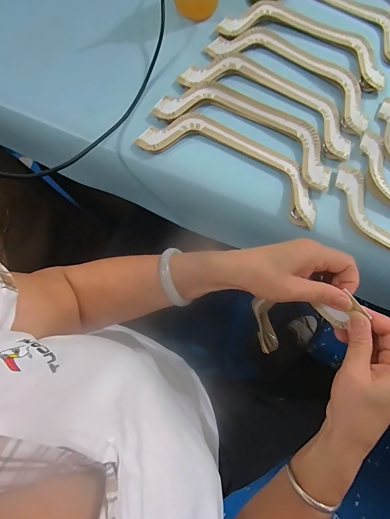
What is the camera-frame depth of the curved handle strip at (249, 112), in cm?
43.5
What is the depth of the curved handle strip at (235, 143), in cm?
41.9
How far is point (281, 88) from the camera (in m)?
0.439
